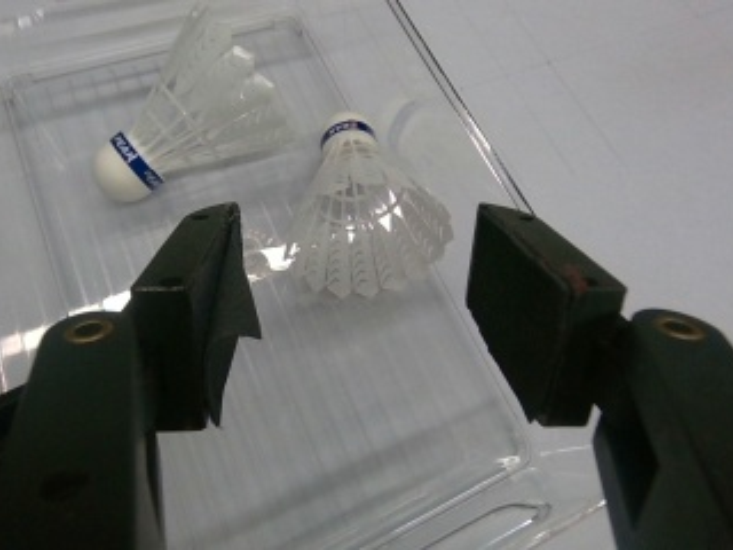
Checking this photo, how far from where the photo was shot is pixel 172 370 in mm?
77

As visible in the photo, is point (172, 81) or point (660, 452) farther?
point (172, 81)

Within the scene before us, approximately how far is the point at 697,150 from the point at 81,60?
332mm

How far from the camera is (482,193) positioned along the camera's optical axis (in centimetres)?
25.1

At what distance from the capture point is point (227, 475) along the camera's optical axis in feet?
0.597

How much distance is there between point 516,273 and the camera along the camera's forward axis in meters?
0.095

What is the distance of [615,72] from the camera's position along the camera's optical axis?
29.9 cm

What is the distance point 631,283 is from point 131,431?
0.246m

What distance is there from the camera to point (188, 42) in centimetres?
18.3

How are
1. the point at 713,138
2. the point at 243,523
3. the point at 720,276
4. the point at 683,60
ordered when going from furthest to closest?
the point at 683,60
the point at 713,138
the point at 720,276
the point at 243,523

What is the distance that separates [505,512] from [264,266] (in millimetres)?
140

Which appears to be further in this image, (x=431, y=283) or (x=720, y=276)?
(x=720, y=276)

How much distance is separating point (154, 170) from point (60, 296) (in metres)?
0.065

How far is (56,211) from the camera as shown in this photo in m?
0.206

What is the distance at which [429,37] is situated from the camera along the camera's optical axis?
11.18 inches

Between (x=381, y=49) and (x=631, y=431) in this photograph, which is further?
(x=381, y=49)

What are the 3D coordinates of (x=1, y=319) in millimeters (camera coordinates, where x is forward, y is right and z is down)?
(186, -146, 18)

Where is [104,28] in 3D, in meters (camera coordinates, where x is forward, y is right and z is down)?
(0.245, -0.135, -0.127)

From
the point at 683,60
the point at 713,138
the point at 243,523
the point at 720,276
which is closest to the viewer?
the point at 243,523

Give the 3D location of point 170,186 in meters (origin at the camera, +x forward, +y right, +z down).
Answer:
(0.220, -0.090, -0.040)

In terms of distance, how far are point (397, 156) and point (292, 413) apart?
0.442 feet

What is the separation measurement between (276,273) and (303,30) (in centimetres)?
14.4

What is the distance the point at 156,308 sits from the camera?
2.92 inches
